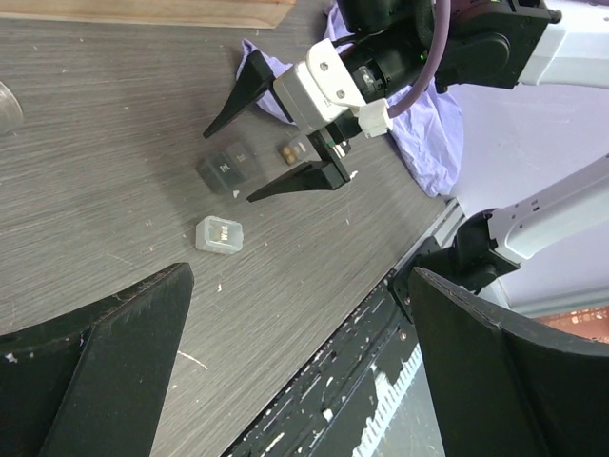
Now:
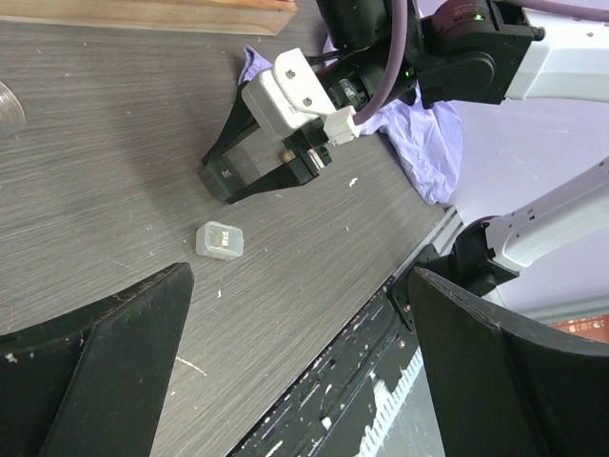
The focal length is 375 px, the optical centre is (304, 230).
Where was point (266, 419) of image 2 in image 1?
[268, 411]
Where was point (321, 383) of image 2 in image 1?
[322, 375]
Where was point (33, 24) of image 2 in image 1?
[29, 20]
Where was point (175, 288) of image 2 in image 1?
on the gripper
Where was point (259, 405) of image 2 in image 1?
[260, 397]
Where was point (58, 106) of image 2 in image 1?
[56, 102]
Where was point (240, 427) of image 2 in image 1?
[241, 420]
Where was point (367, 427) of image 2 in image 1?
[369, 418]
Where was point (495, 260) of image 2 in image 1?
[497, 251]
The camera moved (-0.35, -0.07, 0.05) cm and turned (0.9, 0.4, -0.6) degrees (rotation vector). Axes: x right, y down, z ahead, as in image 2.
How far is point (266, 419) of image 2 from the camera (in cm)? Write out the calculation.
Match in image 1: (268, 411)
Lens distortion: small
With the camera's turn undone = (268, 411) rotated by (-0.9, -0.4, 0.6) degrees = (263, 418)
Shift in x = 263 - 266 = -3 px, too small to triangulate
Depth: about 33.6 cm
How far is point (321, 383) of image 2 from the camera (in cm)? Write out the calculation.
Match in image 1: (322, 375)
Lens distortion: small
With the camera's turn undone = (322, 375) rotated by (-0.9, -0.4, 0.6) degrees = (318, 382)
Shift in x = 318 - 321 = -3 px, too small to triangulate
Depth: about 39.6 cm
